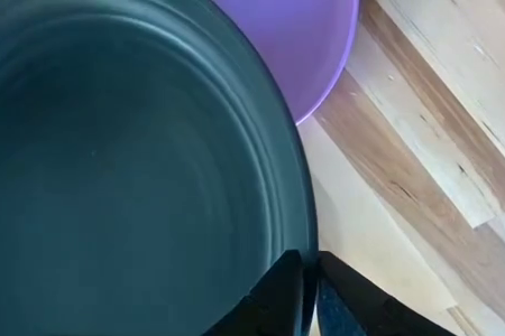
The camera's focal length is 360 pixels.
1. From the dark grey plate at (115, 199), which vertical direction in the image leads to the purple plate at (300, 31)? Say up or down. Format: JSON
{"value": "up"}
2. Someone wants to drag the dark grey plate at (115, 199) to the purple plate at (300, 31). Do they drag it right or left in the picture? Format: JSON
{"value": "right"}
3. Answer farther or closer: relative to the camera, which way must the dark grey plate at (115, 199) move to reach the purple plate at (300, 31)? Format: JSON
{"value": "farther"}
